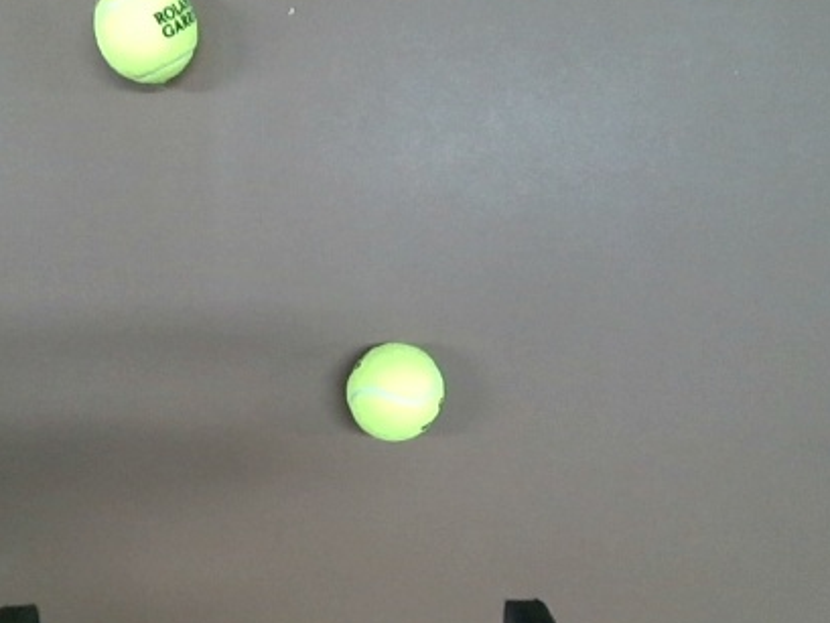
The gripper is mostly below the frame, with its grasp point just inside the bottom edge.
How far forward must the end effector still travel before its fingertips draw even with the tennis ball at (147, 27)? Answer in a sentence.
It's 363 millimeters.

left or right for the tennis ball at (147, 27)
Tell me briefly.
left

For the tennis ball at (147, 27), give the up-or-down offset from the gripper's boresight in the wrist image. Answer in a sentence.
Move 212 millimeters up.

